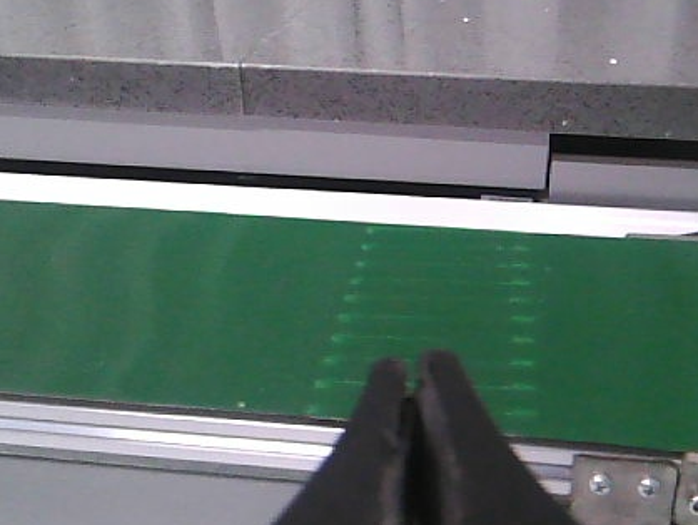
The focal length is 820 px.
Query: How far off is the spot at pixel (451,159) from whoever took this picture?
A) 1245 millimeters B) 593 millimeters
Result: B
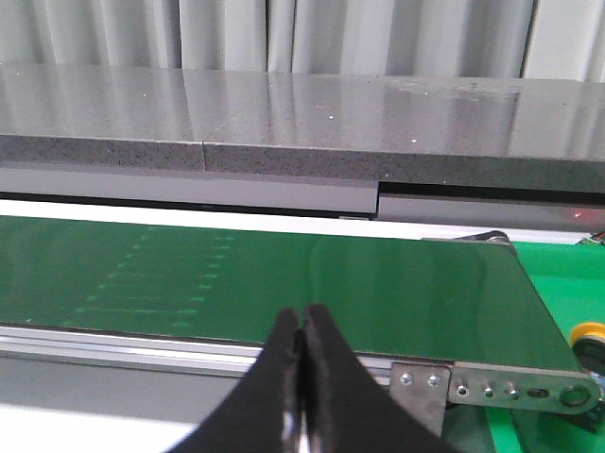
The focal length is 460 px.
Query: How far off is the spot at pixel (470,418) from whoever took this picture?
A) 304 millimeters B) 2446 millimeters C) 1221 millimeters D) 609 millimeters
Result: A
